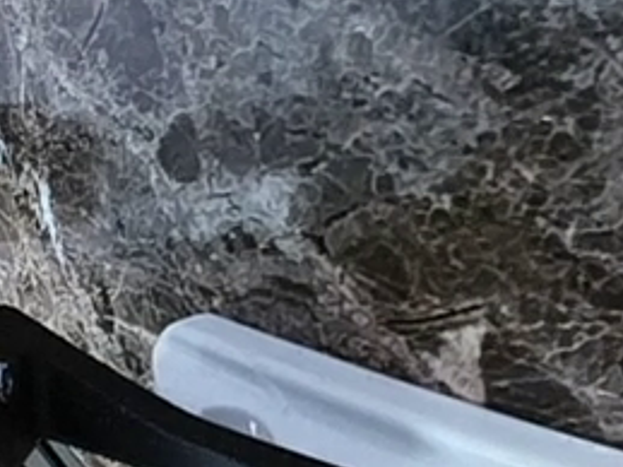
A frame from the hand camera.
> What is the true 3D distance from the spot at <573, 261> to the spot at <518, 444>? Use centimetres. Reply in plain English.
2.9 centimetres
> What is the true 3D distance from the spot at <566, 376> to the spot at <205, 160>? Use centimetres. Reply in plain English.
9.3 centimetres
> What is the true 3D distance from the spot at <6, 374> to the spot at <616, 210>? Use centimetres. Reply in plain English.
10.4 centimetres
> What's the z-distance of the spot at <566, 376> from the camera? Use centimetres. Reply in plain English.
Estimated at 12.4 centimetres.
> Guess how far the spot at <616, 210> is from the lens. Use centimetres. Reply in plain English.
11.2 centimetres.
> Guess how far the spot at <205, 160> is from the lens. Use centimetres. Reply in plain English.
Around 18.1 centimetres.
